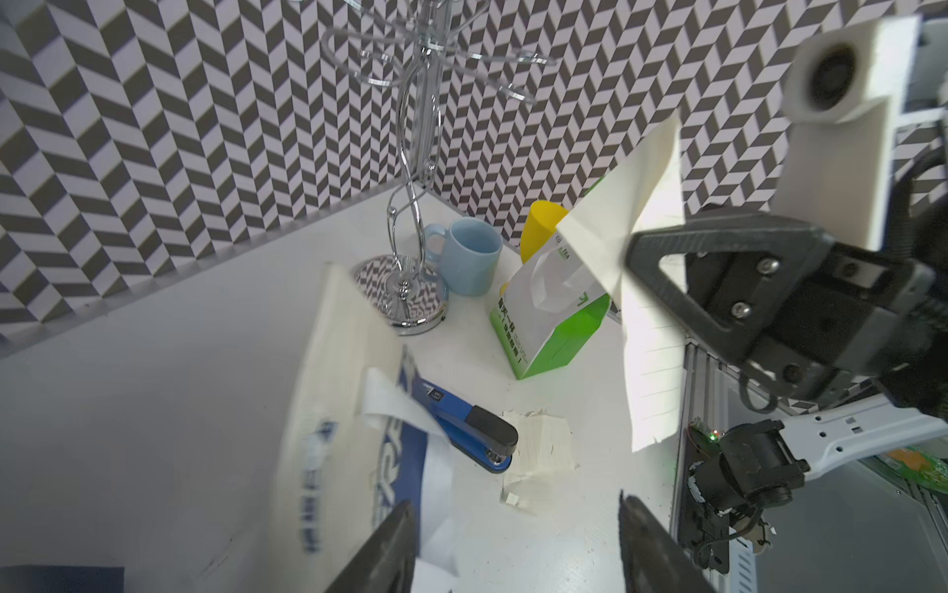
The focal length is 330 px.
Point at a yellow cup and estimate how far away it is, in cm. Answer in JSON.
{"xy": [548, 213], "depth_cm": 52.7}
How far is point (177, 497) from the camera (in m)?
0.306
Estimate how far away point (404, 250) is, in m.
0.597
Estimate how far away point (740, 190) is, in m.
0.534
